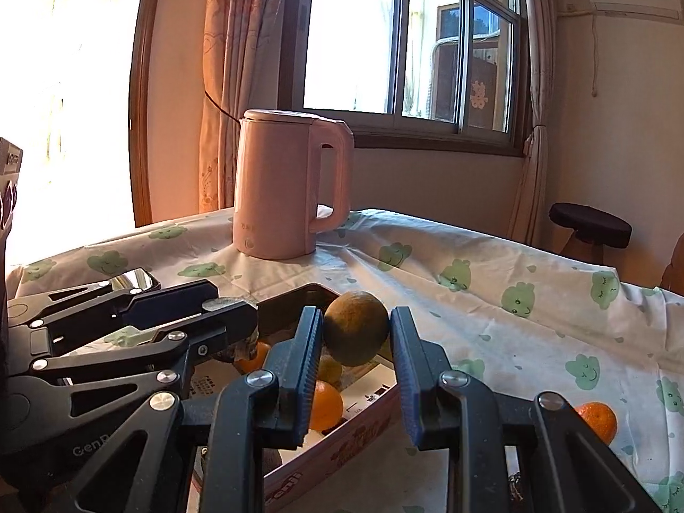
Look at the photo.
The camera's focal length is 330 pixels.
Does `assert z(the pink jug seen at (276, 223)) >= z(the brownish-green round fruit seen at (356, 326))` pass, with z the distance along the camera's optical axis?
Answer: yes
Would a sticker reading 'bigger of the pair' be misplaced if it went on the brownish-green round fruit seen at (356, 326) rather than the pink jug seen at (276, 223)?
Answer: yes
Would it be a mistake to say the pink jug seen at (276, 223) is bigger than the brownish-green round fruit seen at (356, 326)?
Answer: no
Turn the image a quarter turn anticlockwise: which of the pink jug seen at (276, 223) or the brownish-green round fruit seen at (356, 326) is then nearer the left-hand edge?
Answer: the pink jug
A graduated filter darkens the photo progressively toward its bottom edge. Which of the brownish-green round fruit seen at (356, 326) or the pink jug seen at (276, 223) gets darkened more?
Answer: the brownish-green round fruit
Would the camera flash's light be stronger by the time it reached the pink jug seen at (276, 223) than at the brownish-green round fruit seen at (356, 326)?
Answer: no
